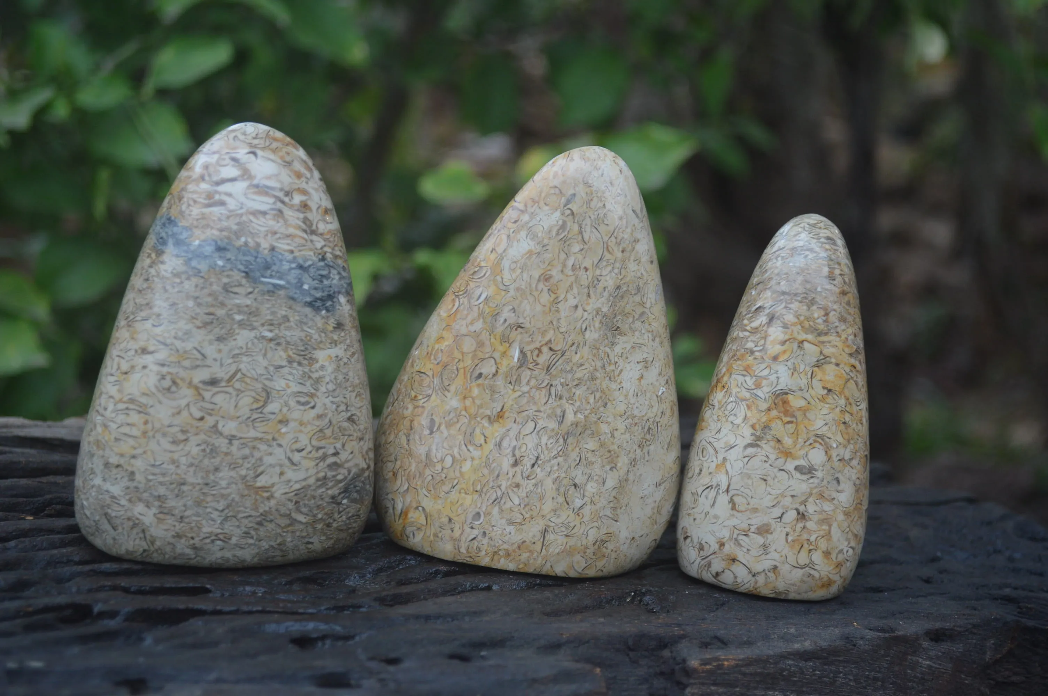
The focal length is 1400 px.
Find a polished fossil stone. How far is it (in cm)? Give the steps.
Location: (233, 375)
Endpoints: (208, 563), (264, 127)
Apparent span = sqrt((264 - 208)**2 + (563 - 127)**2) = 440 px
Actual span ~ 12.8 cm
Distance from the camera = focal length * actual span / apparent span = 1400 * 12.8 / 440 = 40.7 cm
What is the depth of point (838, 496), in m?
0.430
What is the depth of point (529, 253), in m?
0.426
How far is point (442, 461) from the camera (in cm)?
43.0
